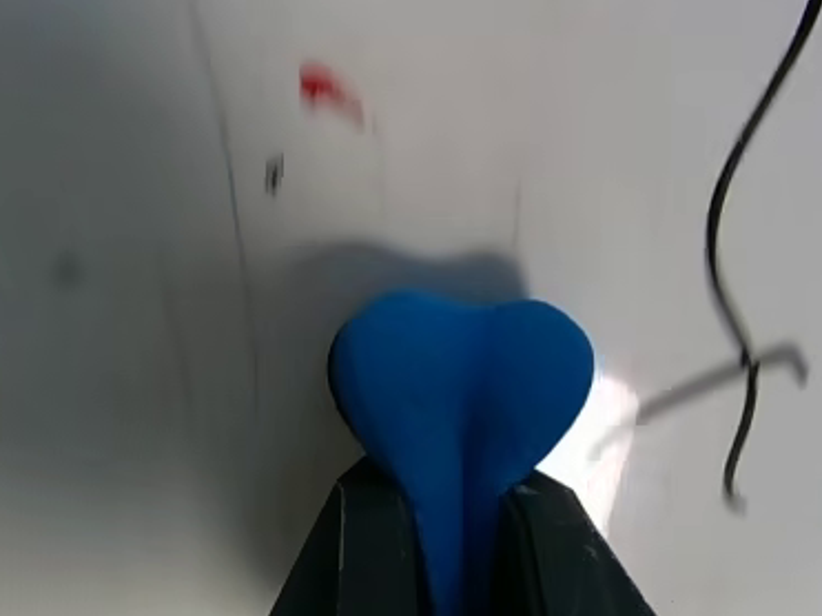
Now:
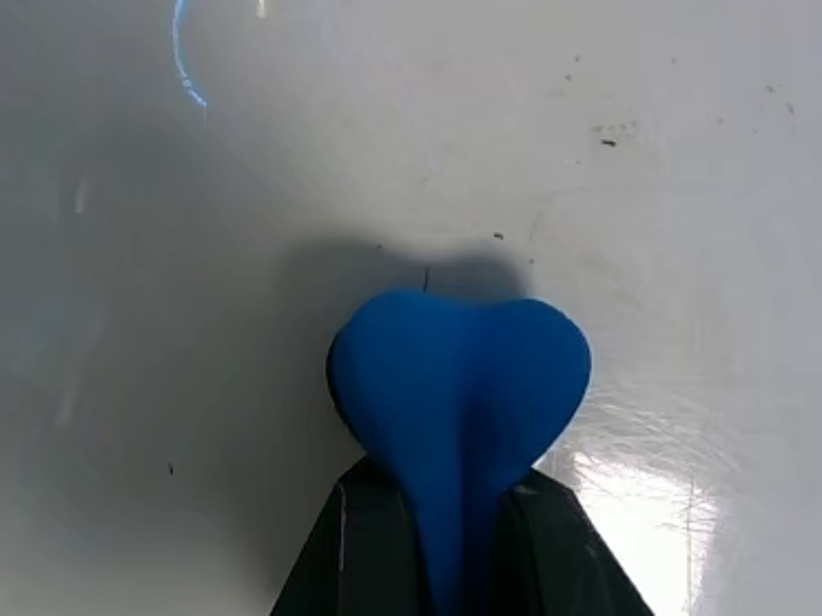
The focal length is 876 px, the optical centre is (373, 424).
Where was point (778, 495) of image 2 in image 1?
[614, 182]
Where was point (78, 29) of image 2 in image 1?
out of view
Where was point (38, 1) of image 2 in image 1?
out of view
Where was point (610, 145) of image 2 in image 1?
out of view
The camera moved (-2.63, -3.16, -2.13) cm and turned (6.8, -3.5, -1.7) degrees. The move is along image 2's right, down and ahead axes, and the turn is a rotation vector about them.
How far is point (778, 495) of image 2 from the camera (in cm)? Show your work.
In image 1: (614, 182)
Lens distortion: small
Corrected for the turn = (614, 182) rotated by (-6.8, 3.5, 1.7) degrees = (671, 295)
Disparity in y = 295 − 495 = -200 px
Pixels from centre = 295 − 424 = -129 px
Depth = (focal length × move down − pixels from centre × move ahead) / disparity = (876 × (-3.16) − (-129) × (-2.13)) / (-200) = (-2768.16 − 274.77) / (-200) = -3042.93 / (-200) = 15.2 cm
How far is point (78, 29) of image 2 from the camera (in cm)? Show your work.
In image 1: out of view, so can't triangulate
Depth by eye ≈ 11.6 cm
